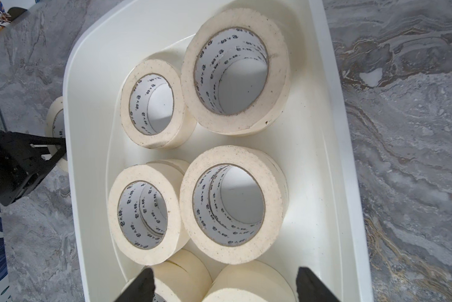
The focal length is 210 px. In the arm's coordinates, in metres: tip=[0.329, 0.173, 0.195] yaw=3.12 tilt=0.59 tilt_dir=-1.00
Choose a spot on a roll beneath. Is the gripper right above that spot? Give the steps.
Roll beneath: at (146, 225)
Going straight down, the gripper lands at: (268, 221)
Gap right in the image ≈ -0.188 m
Gap up in the image ≈ -0.033 m
Image right, in the arm's axes = (cos(yaw), sin(yaw)) = (cos(3.12), sin(3.12)) = (-1.000, 0.022)
Image up, in the arm's axes = (-sin(yaw), cos(yaw)) = (-0.022, -1.000)
Move = gap right · image right + gap up · image up = -0.188 · (-1.000, 0.022) + (-0.033) · (-0.022, -1.000) = (0.189, 0.029) m
Goal = tip + move = (0.329, 0.173) + (0.189, 0.029) = (0.518, 0.202) m
Length of the move = √(0.189² + 0.029²) = 0.191 m
Lined up (within 0.02 m)? 0.191 ≥ 0.02, so no
